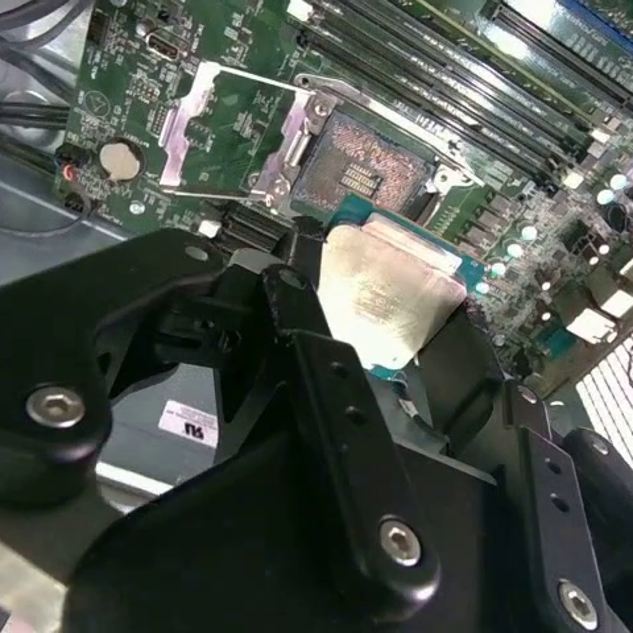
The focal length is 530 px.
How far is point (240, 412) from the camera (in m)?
0.10
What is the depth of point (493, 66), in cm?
23.7
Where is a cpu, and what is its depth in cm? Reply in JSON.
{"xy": [383, 297], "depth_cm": 14.5}
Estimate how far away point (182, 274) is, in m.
0.09
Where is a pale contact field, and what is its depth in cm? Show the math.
Pixel: (363, 164)
Edge pixels: (310, 154), (404, 209)
Size in pixels = √((404 - 310)² + (209 - 154)²) = 109 px
Actual size ≈ 5.6 cm
Distance = focal length · actual size / size in pixels = 530 · 5.6 / 109 = 27.2 cm
